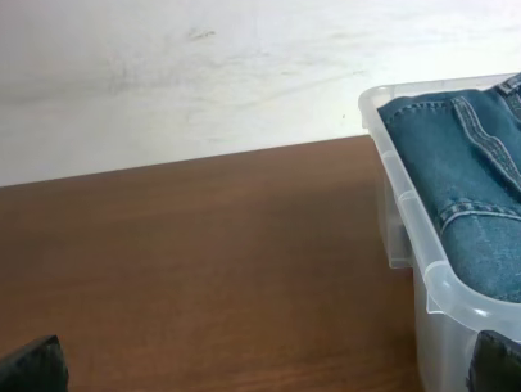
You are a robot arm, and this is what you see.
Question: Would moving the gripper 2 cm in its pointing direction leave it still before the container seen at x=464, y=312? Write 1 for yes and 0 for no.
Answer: 1

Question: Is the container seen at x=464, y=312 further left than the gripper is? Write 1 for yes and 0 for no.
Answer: 0

